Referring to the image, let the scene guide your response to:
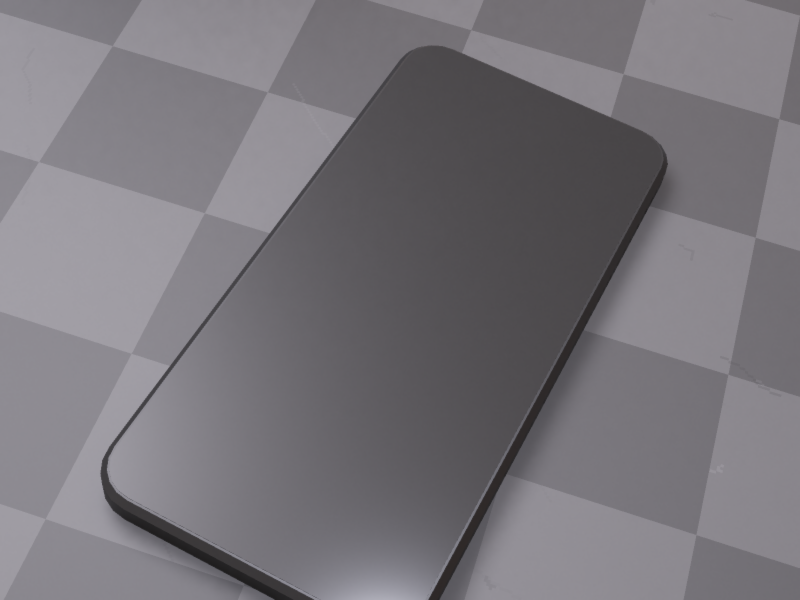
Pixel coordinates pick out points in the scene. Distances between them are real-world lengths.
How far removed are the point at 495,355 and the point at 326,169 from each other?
6.7 centimetres

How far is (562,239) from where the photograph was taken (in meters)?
0.338

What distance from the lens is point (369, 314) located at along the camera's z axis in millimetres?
319

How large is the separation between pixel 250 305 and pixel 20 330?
0.175 feet

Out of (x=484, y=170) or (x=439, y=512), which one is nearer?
(x=439, y=512)

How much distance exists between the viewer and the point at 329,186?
340mm

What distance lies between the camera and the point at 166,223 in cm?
33.9

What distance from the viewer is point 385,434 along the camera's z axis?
301mm

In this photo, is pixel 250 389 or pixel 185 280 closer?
pixel 250 389

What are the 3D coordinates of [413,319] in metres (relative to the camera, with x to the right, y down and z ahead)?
(0.003, 0.005, 0.320)

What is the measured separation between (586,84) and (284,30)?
8.5 centimetres

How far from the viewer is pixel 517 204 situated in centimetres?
34.3

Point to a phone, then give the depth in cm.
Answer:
[389, 339], 31.6 cm

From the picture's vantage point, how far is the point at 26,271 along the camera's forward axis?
1.073 ft

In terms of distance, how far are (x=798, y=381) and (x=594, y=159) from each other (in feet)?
0.249

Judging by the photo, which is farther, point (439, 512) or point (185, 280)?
point (185, 280)

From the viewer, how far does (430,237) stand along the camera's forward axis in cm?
33.4

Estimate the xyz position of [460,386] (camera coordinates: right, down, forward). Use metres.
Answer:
(0.014, 0.020, 0.310)
